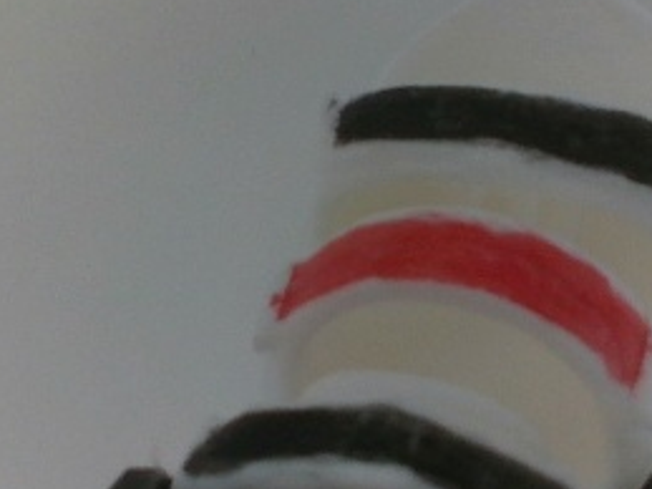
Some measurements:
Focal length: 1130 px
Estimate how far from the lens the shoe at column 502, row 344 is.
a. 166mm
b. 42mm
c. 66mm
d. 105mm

d.

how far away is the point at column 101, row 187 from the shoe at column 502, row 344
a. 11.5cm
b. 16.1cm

a.

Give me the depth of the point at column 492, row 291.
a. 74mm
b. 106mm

b.

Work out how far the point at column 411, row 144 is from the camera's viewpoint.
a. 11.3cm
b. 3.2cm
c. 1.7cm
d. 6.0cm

a.

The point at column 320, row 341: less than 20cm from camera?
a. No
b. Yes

b.

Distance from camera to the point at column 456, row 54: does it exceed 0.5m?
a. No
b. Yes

a.

